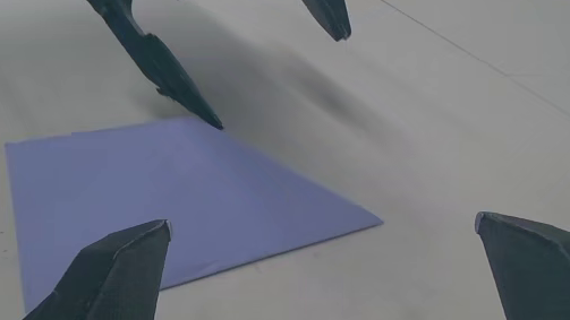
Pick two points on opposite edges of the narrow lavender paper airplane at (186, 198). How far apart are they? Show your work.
True span ≈ 12.3 cm
Opposite edges: (16, 227), (306, 179)
Span in pixels = sqrt((306 - 16)^2 + (227 - 179)^2) = 294 px
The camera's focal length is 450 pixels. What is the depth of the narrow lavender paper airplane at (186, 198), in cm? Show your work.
Distance = focal length * true span / span in pixels = 450 * 12.3 / 294 = 18.8 cm
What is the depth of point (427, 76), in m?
0.266
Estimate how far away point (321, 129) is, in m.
0.228
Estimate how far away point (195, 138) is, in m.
0.217
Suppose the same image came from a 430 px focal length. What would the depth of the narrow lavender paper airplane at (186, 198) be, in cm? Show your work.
Distance = focal length * true span / span in pixels = 430 * 12.3 / 294 = 18.0 cm
